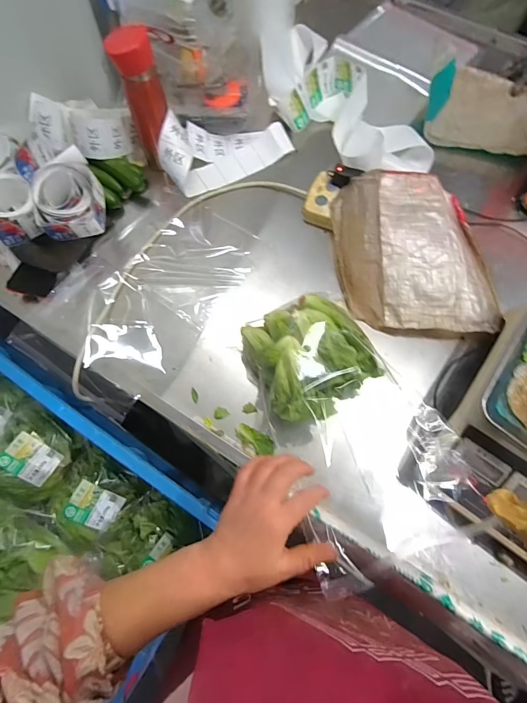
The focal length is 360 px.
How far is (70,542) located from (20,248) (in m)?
0.477

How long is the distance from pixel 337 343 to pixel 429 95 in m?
0.596

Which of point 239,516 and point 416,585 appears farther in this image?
point 416,585

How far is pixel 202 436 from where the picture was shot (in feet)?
1.678

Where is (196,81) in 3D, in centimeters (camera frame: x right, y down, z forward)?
(-11.7, -47.2, 63.2)

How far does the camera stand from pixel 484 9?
1259mm

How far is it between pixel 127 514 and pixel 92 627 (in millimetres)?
327

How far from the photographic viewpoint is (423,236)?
57.2 cm

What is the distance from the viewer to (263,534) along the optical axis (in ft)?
1.044

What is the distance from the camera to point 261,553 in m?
0.314

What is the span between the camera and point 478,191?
2.369 ft

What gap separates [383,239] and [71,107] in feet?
1.890

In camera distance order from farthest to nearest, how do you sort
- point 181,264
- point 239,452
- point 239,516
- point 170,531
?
point 181,264
point 170,531
point 239,452
point 239,516

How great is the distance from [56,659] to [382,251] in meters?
0.605

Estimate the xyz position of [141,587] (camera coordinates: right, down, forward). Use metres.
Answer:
(-0.105, 0.203, 0.311)

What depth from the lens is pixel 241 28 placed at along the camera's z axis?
698 mm

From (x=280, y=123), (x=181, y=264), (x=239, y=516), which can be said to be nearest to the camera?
(x=239, y=516)

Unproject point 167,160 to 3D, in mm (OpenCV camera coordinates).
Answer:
(-165, -328, 620)

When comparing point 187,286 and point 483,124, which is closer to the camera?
point 187,286

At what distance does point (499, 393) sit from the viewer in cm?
44.8

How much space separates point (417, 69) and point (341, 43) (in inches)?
6.98

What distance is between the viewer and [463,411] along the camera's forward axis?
0.481 m
